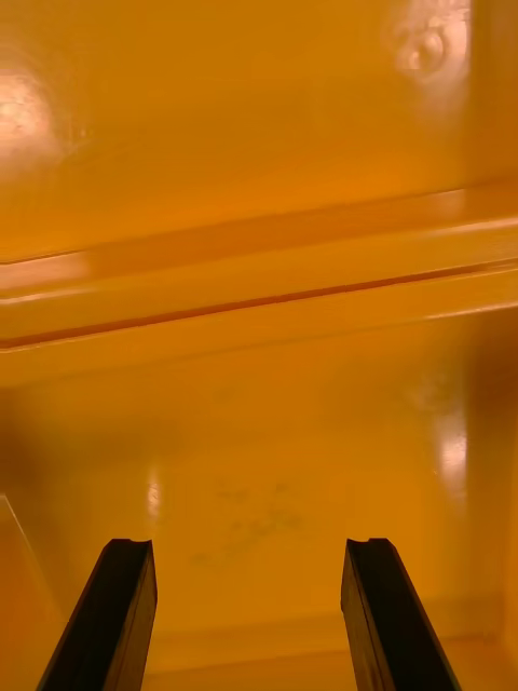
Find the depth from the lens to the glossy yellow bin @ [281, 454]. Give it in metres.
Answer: The depth is 0.243 m.
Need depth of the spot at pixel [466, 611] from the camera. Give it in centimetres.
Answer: That's 29.4 cm.
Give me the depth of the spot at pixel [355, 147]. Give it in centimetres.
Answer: The camera is 18.5 cm from the spot at pixel [355, 147].
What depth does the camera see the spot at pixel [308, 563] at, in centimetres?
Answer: Somewhere near 27.3 cm.
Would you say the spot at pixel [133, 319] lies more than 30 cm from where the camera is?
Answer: No.
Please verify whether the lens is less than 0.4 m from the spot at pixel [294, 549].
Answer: Yes.
